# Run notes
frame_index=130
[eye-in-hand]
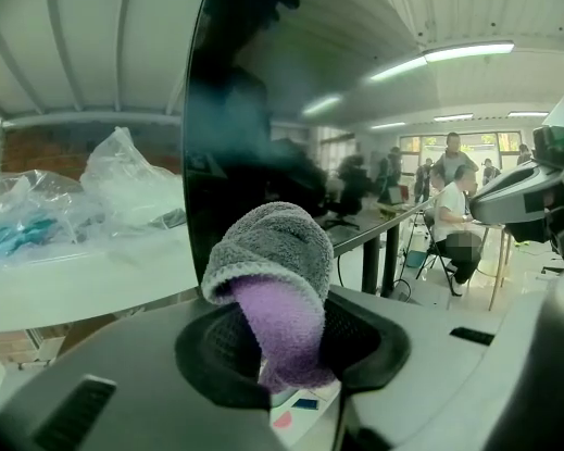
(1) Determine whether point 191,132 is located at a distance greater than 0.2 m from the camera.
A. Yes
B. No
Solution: B
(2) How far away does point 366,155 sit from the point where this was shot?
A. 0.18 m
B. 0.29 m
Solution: A
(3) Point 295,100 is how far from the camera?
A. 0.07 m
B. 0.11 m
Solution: B
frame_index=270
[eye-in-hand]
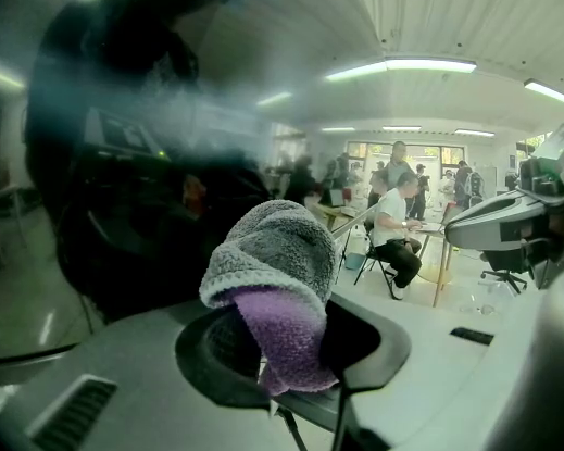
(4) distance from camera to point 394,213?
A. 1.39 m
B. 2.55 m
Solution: A
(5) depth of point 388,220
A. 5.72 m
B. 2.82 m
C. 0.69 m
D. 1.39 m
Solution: D
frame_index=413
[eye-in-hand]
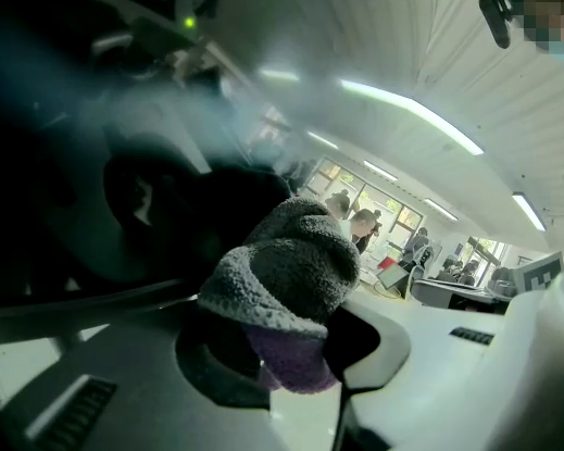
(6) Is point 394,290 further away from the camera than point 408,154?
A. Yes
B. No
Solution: B
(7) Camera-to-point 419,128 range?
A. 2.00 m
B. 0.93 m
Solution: A
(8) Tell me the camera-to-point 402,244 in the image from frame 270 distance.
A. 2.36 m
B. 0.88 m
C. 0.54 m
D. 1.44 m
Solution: D
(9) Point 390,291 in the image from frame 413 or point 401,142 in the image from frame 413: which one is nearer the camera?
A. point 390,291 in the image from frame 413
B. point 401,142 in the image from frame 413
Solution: A
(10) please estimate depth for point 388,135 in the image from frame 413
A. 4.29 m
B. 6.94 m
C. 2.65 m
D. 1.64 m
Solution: C
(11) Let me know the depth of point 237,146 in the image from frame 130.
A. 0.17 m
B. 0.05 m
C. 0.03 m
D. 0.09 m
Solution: D
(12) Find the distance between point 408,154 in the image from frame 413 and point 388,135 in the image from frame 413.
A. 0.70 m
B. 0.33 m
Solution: A
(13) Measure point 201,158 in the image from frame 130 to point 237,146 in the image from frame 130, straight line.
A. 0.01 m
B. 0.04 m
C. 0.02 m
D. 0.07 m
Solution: C
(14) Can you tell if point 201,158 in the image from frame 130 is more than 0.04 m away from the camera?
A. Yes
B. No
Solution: A
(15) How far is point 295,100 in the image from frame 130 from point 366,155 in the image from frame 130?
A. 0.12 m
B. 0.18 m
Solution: A
